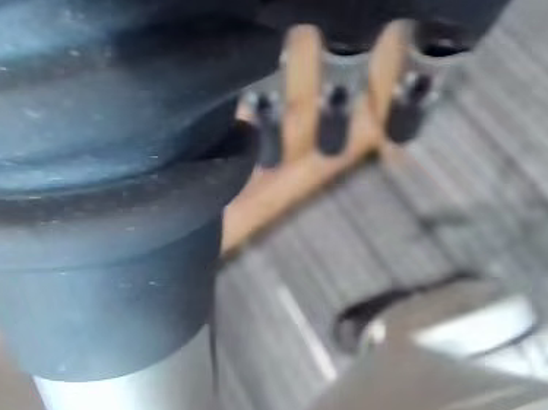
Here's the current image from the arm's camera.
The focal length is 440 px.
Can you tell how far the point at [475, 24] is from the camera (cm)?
Depth: 9.3 cm.
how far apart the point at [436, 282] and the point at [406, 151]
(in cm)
Roughly 16.7 cm in a straight line.
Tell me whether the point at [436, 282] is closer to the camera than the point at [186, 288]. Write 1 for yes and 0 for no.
0
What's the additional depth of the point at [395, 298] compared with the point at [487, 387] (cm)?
38.1 cm more distance.
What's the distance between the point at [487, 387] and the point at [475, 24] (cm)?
Approximately 12.9 cm.
